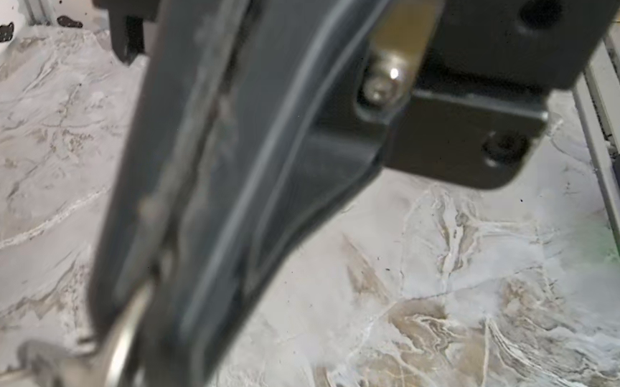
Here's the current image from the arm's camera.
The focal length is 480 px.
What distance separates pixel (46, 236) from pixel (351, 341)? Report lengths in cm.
It comes to 29.7 centimetres.
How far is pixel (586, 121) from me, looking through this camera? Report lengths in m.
Roughly 0.592 metres.
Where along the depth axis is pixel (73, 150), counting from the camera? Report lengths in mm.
About 508 millimetres from the camera.
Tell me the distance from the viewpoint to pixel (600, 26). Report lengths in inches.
Somewhere near 4.0 inches.
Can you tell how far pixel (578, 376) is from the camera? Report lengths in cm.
That's 41.9 centimetres.
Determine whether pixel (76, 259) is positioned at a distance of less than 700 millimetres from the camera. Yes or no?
yes
